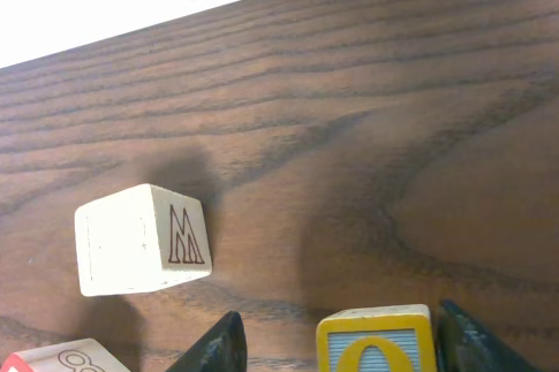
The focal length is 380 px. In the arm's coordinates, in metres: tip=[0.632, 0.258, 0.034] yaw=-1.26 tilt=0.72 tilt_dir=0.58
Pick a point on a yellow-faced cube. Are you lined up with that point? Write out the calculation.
Yellow-faced cube: at (377, 370)
Spot straight below the gripper: (328, 340)
Offset right in the image ≈ 0.013 m
Offset up in the image ≈ -0.006 m
Image right, in the arm's axes = (cos(yaw), sin(yaw)) = (cos(-1.26), sin(-1.26)) = (0.306, -0.952)
Image up, in the arm's axes = (-sin(yaw), cos(yaw)) = (0.952, 0.306)
Move = offset right × image right + offset up × image up = 0.013 × (0.306, -0.952) + (-0.006) × (0.952, 0.306) = (-0.002, -0.014) m
Goal = tip + move = (0.632, 0.258) + (-0.002, -0.014) = (0.630, 0.244) m
Length of the move = √((-0.002)² + (-0.014)²) = 0.014 m
Lined up (within 0.02 m)? 0.014 < 0.02, so yes
